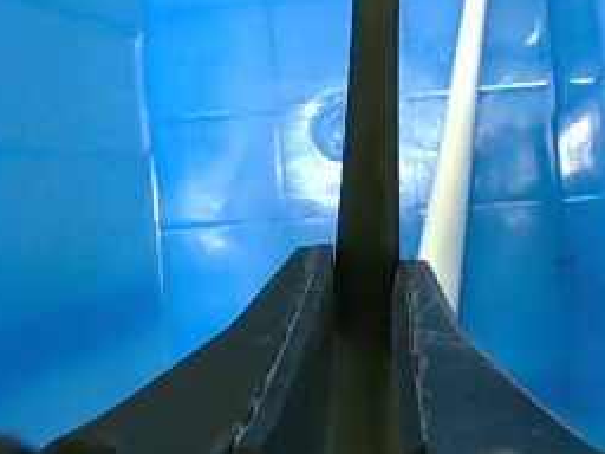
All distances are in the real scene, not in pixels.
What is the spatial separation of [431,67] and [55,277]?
0.405ft

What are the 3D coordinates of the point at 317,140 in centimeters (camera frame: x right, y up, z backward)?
(0.5, 2.7, -28.8)

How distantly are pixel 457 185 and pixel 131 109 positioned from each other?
4.03 inches

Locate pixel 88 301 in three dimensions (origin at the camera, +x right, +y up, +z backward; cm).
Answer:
(-5.5, -1.9, -25.2)

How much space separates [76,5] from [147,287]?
8.6cm

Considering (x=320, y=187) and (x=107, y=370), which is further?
(x=320, y=187)

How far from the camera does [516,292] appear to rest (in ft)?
0.91

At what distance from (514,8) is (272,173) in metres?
0.09

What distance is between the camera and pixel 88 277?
25.3cm

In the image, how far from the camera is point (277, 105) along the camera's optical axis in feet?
0.95

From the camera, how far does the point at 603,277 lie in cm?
18.5

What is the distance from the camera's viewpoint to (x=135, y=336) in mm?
278

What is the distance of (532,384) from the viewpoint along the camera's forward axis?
0.28 m

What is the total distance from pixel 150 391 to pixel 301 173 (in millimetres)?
200

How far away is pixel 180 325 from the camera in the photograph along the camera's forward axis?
0.982 ft

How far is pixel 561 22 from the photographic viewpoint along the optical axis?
0.25 meters

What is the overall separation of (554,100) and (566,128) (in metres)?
0.01

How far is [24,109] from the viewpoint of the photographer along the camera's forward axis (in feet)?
0.75

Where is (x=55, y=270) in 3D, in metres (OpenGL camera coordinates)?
(-0.060, -0.010, -0.237)
